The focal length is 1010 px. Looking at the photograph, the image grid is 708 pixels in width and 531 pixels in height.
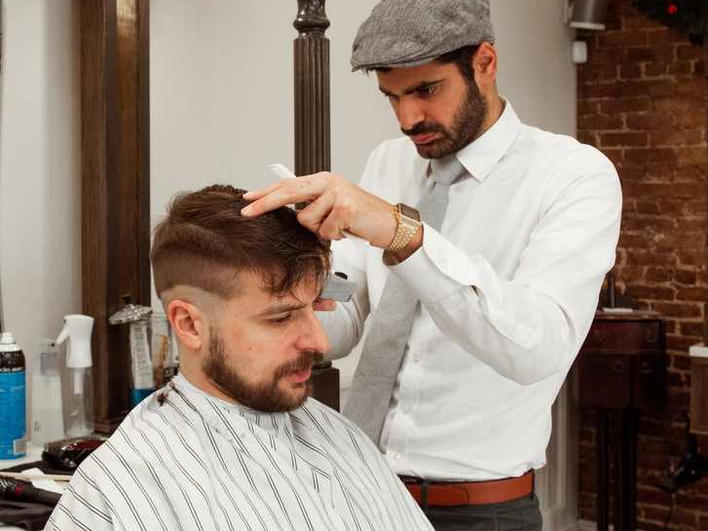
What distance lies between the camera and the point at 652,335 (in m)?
4.26

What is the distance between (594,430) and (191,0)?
3061 mm

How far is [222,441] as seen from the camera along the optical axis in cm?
145

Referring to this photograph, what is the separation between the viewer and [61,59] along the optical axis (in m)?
2.33

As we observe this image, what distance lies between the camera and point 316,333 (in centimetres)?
148

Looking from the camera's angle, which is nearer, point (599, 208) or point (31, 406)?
point (599, 208)

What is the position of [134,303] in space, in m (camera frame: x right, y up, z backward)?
(-0.52, -0.09, -2.34)

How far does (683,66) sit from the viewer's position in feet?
15.2

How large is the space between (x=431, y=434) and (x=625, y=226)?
10.6 feet

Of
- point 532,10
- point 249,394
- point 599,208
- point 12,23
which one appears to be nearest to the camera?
point 249,394

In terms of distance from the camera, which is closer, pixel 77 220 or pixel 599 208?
pixel 599 208

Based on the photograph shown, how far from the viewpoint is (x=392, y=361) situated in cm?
185

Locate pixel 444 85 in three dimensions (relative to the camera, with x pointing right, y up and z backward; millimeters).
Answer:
(159, 318, -1792)

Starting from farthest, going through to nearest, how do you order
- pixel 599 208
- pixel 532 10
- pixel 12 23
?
1. pixel 532 10
2. pixel 12 23
3. pixel 599 208

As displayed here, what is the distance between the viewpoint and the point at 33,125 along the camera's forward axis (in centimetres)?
229

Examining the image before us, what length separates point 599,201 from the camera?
1774mm

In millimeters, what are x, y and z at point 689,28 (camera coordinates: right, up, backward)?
(1357, 961, -4192)

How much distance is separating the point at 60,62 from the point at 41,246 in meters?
0.44

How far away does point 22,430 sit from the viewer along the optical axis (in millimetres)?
2146

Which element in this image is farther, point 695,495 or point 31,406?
point 695,495

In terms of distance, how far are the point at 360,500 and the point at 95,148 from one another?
1.14 m

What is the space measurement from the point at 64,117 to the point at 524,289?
1.28 meters

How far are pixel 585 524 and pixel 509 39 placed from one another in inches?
89.9
